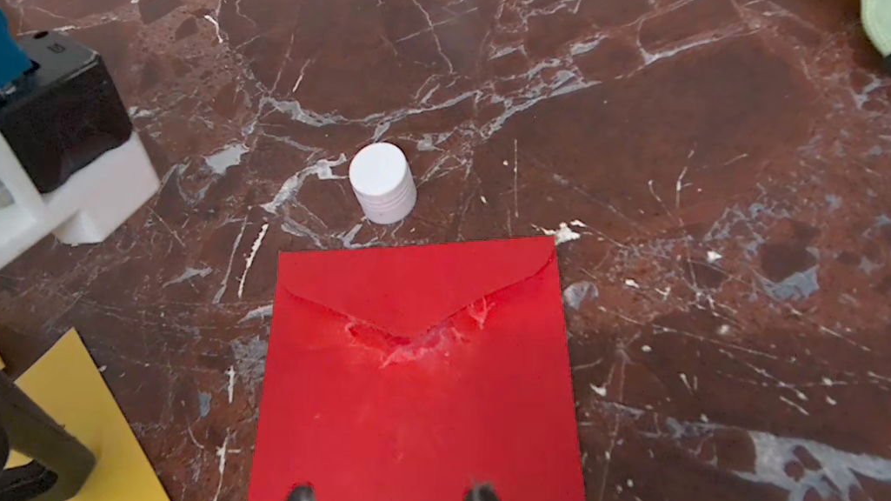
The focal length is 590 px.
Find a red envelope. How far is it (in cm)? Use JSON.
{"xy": [420, 387], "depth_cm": 20.3}
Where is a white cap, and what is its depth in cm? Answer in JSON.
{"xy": [380, 174], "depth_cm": 23.1}
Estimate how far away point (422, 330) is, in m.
0.209
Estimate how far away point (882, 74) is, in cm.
23.1
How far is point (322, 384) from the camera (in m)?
0.211
